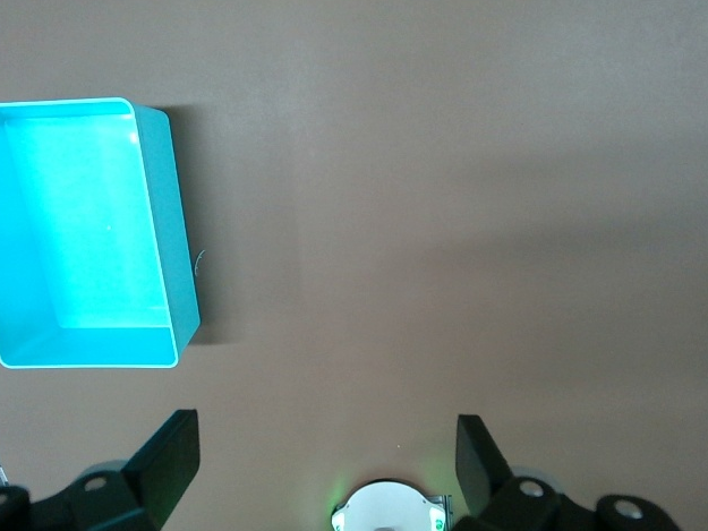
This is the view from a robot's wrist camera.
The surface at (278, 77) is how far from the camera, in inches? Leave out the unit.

21.4

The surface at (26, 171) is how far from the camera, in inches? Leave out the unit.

23.5

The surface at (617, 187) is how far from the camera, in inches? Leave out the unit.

22.2

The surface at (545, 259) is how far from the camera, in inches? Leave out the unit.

23.4

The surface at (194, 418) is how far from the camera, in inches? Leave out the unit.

6.0

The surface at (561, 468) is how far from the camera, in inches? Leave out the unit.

27.3

